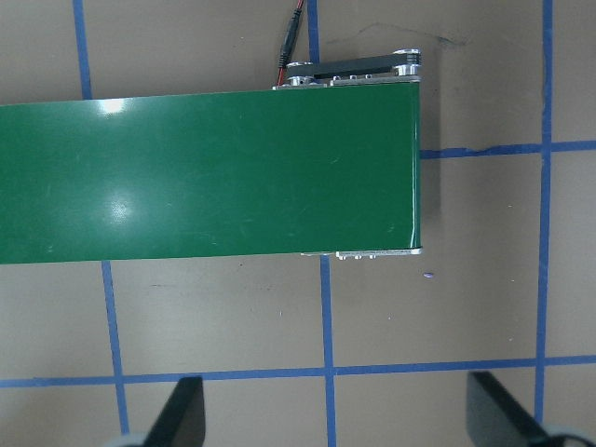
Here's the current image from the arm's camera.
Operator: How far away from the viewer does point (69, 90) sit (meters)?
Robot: 0.454 meters
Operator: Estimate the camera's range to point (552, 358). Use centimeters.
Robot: 48.7 centimeters
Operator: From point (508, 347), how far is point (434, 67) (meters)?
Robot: 0.320 meters
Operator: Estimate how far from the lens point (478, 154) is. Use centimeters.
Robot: 45.6 centimeters
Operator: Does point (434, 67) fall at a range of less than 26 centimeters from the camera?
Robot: no
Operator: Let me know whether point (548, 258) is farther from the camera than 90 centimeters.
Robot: no
